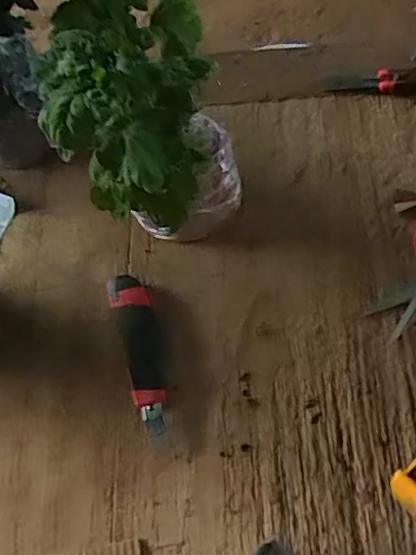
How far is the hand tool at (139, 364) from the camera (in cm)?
57.4
